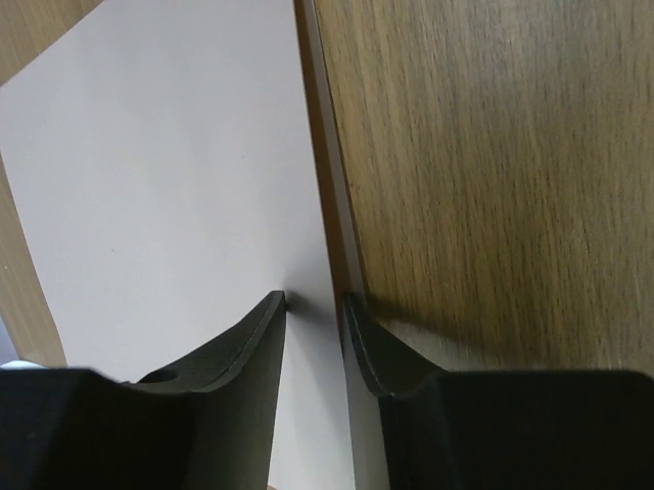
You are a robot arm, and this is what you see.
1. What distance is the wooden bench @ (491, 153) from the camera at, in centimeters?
10.9 cm
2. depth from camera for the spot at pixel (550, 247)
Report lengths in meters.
0.108 m
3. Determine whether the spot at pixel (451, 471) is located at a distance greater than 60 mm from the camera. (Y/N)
N
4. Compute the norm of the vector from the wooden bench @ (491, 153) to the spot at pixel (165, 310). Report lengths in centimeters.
20.9 cm
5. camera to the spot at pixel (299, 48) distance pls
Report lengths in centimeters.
13.2 cm
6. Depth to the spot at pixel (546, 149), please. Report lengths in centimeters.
10.1 cm
